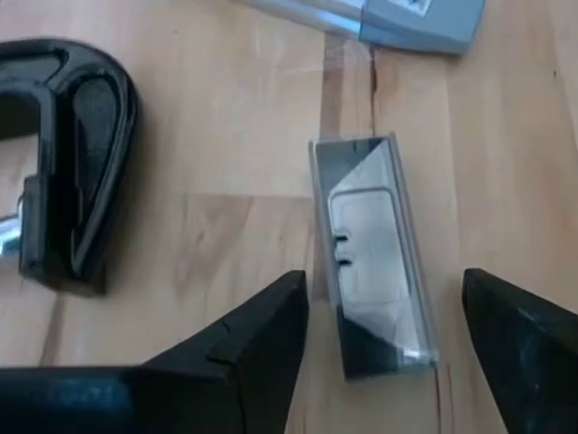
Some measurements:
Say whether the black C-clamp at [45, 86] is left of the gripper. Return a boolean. true
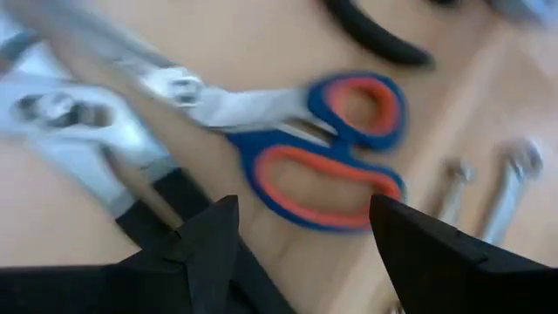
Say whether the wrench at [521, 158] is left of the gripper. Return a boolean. false
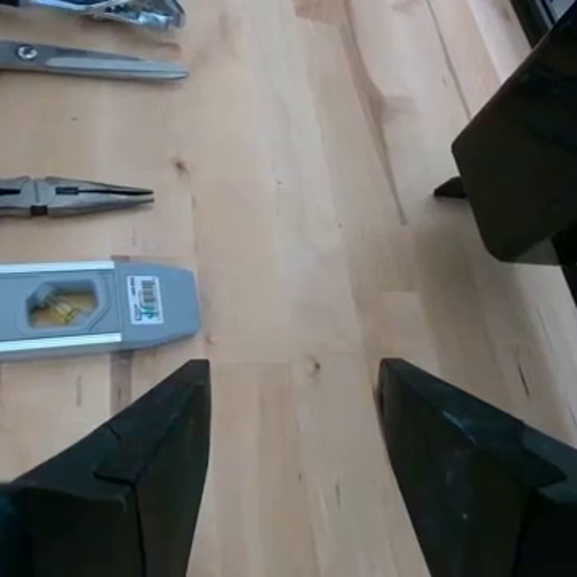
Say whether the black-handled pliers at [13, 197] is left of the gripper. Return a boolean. true
